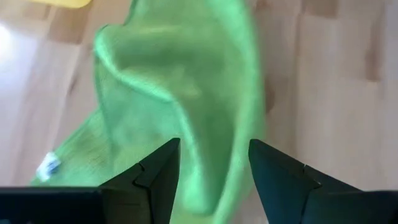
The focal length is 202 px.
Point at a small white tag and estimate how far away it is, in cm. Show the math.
Location: (47, 167)
Edges: (40, 180), (56, 155)
Size in pixels = sqrt((56 - 40)^2 + (180 - 155)^2) = 30 px
Real size: about 2.7 cm
Distance from the camera = focal length * real size / size in pixels = 202 * 2.7 / 30 = 18.2 cm
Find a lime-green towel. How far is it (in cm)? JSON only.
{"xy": [180, 93], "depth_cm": 18.3}
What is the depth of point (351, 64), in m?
0.205
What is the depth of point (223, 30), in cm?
20.7
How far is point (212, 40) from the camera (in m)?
0.204
